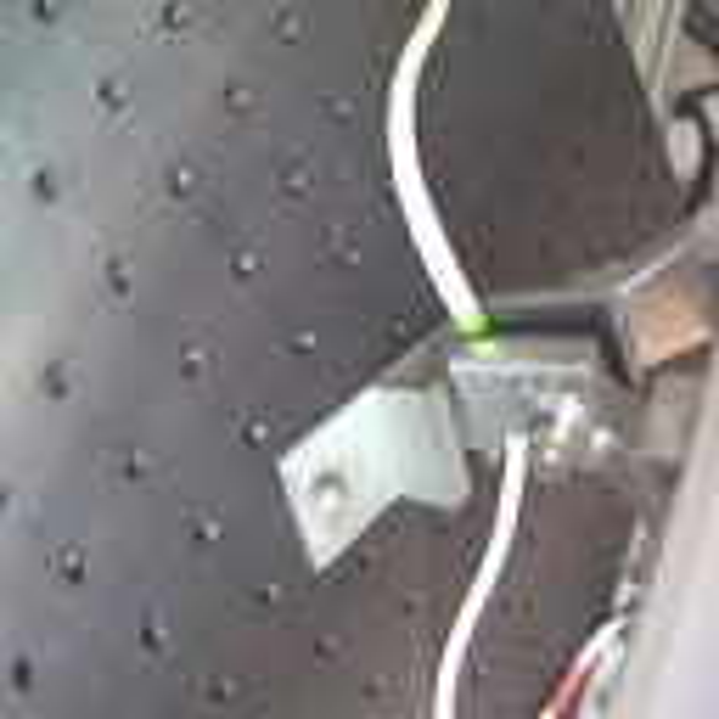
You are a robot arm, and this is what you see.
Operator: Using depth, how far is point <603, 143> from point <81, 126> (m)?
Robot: 0.243 m.
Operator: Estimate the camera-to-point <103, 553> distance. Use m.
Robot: 0.134 m.
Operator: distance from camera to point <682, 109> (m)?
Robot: 0.707 m.
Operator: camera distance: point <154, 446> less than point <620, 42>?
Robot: Yes.
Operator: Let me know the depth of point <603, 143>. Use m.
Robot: 0.273 m.
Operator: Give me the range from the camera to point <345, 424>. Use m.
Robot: 0.175 m.
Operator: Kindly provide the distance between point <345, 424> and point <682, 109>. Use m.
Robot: 0.751 m.
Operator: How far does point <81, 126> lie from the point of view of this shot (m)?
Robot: 0.130 m.
